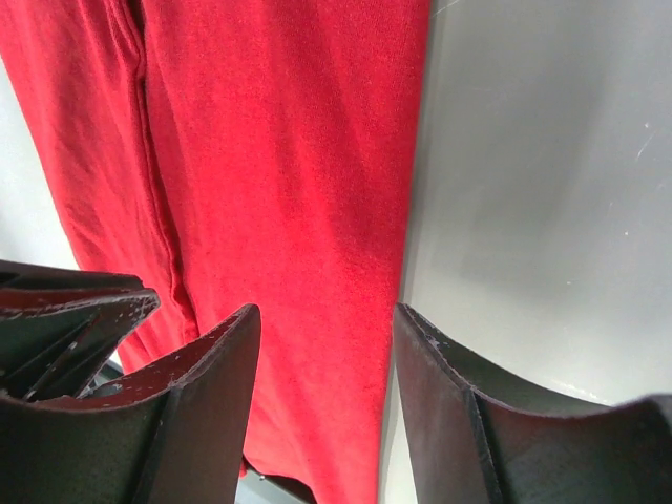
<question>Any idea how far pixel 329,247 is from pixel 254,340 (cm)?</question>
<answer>Around 5.9 cm, point to point.</answer>
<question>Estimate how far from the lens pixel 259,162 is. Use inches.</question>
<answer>It's roughly 6.9 in from the lens.</answer>
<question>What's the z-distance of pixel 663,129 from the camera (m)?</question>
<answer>0.108 m from the camera.</answer>
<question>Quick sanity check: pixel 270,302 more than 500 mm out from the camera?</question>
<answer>no</answer>
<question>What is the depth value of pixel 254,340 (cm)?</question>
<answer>Estimated at 13.5 cm.</answer>
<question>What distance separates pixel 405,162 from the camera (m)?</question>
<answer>About 0.144 m from the camera.</answer>
